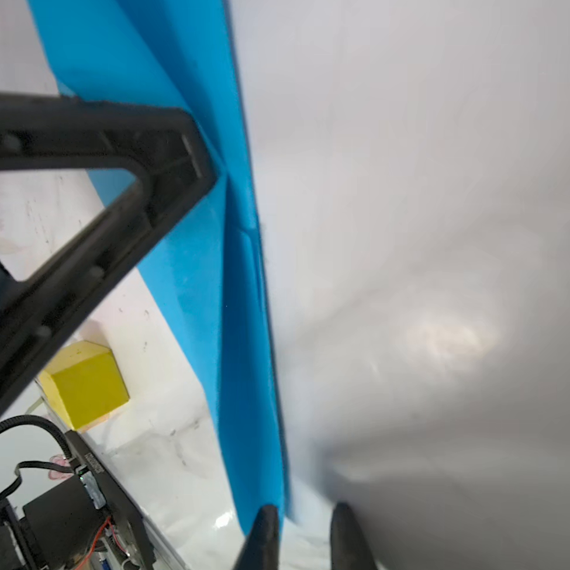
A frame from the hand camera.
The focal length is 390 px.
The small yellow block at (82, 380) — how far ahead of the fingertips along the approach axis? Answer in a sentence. Along the gripper's pointing direction, the small yellow block at (82, 380) lies ahead of the fingertips by 3.9 inches.
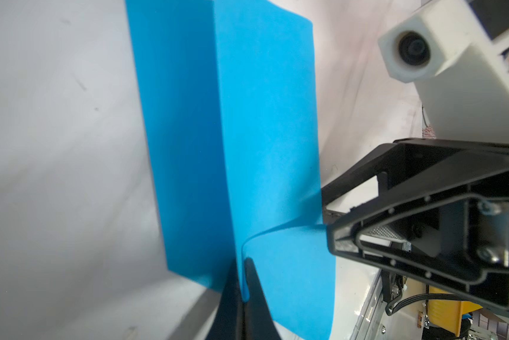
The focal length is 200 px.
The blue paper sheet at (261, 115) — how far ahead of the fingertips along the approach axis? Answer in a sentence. Along the gripper's pointing direction, the blue paper sheet at (261, 115) lies ahead of the fingertips by 1.0 inches.
